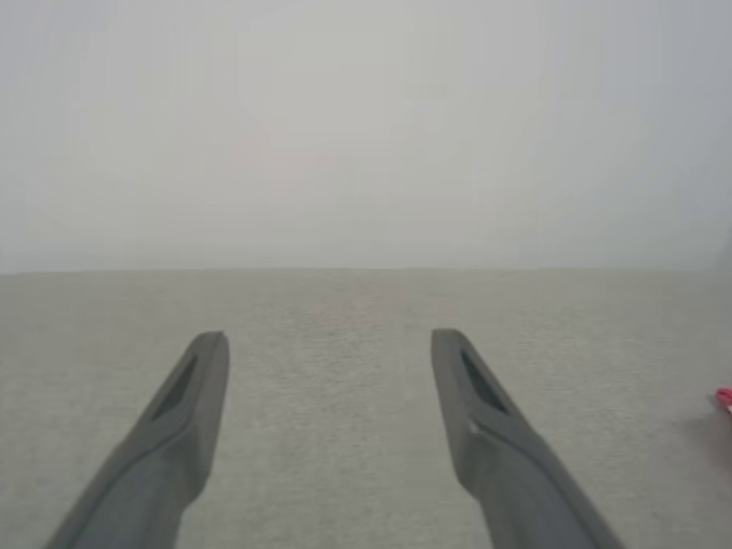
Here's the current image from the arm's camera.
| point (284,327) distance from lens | 34 cm |
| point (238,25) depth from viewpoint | 48 cm |
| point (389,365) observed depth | 31 cm |
